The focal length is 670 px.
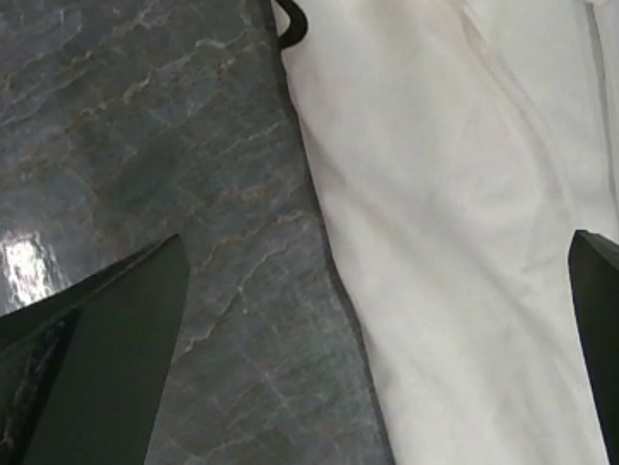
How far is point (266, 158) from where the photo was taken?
297 millimetres

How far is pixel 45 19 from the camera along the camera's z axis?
0.884ft

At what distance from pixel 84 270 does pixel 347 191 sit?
0.111 m

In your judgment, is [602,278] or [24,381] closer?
[24,381]

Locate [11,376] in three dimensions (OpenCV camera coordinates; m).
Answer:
(-0.035, 0.017, 0.086)

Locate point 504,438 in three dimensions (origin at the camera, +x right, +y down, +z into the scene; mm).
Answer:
(97, 101, 334)

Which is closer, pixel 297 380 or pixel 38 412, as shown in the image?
pixel 38 412

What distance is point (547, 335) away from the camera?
1.093ft

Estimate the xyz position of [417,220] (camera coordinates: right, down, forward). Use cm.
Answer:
(4.9, -0.6, 30.4)

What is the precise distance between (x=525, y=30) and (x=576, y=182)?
0.270 ft

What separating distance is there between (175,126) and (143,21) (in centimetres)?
4.5

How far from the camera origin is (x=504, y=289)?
323 millimetres

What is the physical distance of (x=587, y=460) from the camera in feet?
1.138

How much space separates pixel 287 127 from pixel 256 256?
58mm

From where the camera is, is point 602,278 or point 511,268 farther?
point 511,268

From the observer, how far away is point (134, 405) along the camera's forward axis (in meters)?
0.126

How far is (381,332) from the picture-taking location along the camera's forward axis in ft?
1.014

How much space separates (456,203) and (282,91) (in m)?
0.097

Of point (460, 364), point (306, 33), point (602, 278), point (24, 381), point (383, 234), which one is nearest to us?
point (24, 381)

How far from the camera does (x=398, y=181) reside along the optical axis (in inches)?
11.81

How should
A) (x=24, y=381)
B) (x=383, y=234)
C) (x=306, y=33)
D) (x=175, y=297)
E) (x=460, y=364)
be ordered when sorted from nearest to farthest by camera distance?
(x=24, y=381), (x=175, y=297), (x=306, y=33), (x=383, y=234), (x=460, y=364)

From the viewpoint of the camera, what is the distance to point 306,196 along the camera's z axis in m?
0.303
